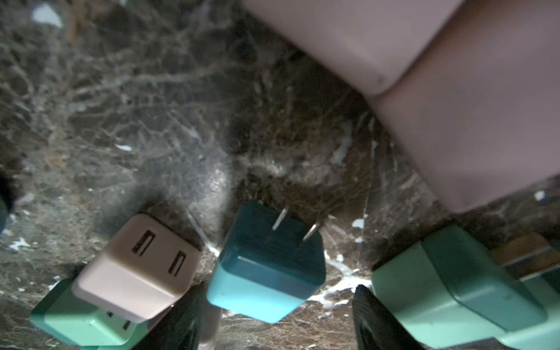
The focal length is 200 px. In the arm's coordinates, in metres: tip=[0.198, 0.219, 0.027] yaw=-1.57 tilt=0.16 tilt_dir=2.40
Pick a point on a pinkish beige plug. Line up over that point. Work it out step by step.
Pinkish beige plug: at (138, 276)
Spot straight below the gripper: (278, 289)
Gap right in the image ~ -0.059 m
Gap up in the image ~ 0.015 m
Image right, in the arm's axes = (cos(yaw), sin(yaw)) = (cos(-1.57), sin(-1.57)) = (0.001, -1.000)
Image up, in the arm's axes = (-sin(yaw), cos(yaw)) = (1.000, 0.001)
Move = gap right * image right + gap up * image up = -0.059 * (0.001, -1.000) + 0.015 * (1.000, 0.001) = (0.015, 0.059) m
New position = tip + move = (0.198, 0.219) + (0.015, 0.059) = (0.213, 0.278) m
Length of the move = sqrt(0.015**2 + 0.059**2) = 0.061 m
Already lined up (within 0.02 m)? 0.061 >= 0.02, so no
